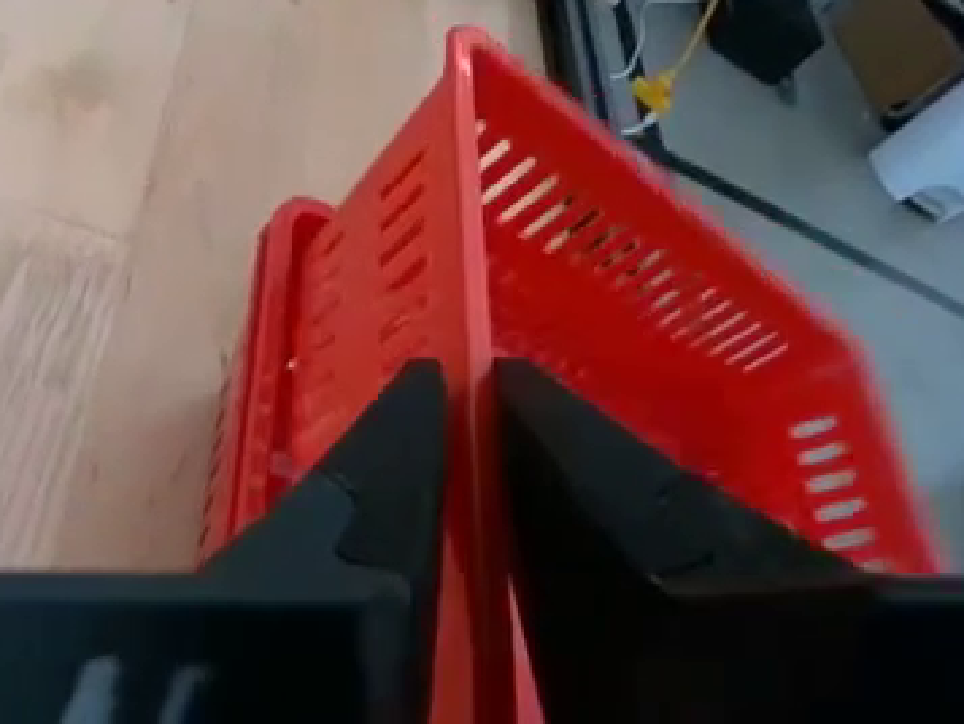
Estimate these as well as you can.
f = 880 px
Measured left/right from the fingertips, the top red perforated plastic basket at [514, 247] sits 19 mm to the right.
For the fingertips to be even with the top red perforated plastic basket at [514, 247], the arm must advance 89 mm.
